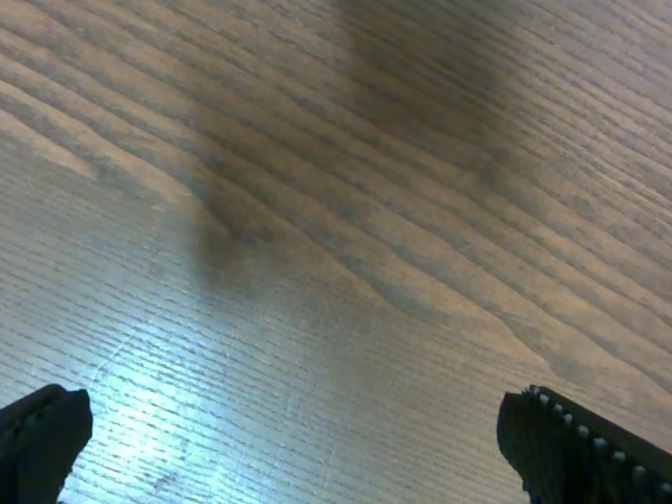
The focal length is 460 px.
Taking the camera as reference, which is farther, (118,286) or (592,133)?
(592,133)

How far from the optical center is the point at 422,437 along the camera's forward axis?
212mm

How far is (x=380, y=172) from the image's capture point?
20.4 cm

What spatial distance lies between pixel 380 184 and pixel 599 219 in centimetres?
10.7

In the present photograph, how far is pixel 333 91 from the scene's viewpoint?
0.655 feet

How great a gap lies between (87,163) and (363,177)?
0.118 m

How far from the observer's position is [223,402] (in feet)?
0.639

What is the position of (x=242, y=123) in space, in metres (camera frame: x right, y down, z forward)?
(-0.040, -0.055, 0.193)

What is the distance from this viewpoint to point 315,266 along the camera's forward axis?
0.201 m

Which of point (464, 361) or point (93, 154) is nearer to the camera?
point (93, 154)

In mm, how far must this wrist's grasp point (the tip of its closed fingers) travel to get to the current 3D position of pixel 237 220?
115

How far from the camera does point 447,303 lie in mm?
212

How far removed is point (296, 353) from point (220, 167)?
0.287ft

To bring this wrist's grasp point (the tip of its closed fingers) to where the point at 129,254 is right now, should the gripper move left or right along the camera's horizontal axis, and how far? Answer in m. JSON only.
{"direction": "left", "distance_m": 0.079}

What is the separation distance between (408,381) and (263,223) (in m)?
0.097

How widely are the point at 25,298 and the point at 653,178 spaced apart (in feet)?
0.951

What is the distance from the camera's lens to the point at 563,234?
0.725ft

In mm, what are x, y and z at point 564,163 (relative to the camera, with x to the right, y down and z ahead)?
(106, -41, 220)

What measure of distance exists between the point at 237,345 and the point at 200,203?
63 millimetres

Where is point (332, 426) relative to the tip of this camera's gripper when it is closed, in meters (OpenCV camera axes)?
(0.007, 0.044, 0.109)

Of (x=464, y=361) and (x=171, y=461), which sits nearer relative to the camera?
(x=171, y=461)

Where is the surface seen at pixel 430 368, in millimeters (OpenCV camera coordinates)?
(43, 53, 211)

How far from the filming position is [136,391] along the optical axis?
0.617 feet

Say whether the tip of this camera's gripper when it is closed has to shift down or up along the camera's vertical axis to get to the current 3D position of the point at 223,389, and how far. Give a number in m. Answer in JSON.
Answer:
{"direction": "down", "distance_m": 0.026}

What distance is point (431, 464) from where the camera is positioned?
21.3 cm
